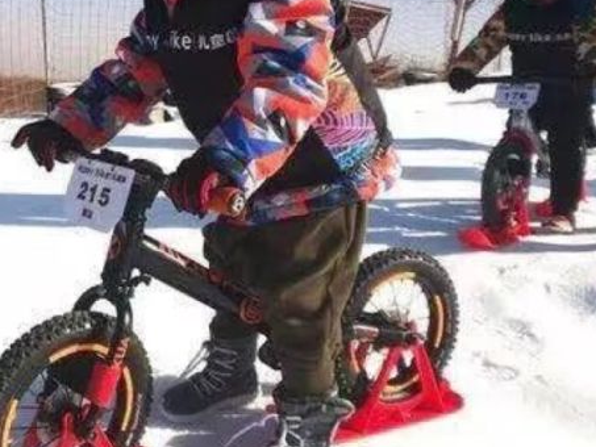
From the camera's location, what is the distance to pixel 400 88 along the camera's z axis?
9420 mm

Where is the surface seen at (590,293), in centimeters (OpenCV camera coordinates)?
(92, 22, 296)

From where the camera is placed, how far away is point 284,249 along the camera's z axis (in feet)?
6.07

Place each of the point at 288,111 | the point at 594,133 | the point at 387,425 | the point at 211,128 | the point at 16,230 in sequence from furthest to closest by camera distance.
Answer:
the point at 594,133, the point at 16,230, the point at 387,425, the point at 211,128, the point at 288,111

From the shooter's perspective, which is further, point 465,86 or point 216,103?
point 465,86

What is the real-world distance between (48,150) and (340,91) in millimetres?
654

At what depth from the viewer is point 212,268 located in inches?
78.5

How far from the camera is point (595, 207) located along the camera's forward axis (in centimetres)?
417

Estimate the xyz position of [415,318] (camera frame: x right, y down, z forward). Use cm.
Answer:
(32, 26, 249)

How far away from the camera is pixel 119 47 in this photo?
1.93m

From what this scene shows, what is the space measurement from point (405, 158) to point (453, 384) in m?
2.99

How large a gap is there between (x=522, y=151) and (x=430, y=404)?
174 cm

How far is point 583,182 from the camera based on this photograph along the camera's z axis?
3919mm

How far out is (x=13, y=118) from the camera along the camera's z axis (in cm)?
691

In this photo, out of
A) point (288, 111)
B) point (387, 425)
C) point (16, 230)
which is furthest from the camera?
point (16, 230)

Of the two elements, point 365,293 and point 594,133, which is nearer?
point 365,293

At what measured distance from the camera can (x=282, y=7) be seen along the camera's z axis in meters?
1.59

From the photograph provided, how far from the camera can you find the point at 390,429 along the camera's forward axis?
2.21m

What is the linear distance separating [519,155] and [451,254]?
56 centimetres

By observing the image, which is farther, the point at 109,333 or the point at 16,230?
the point at 16,230

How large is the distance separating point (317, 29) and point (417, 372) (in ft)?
3.47

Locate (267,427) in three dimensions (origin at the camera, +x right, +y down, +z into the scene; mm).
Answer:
(-80, 497, 2164)

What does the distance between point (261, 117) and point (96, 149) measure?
602 mm
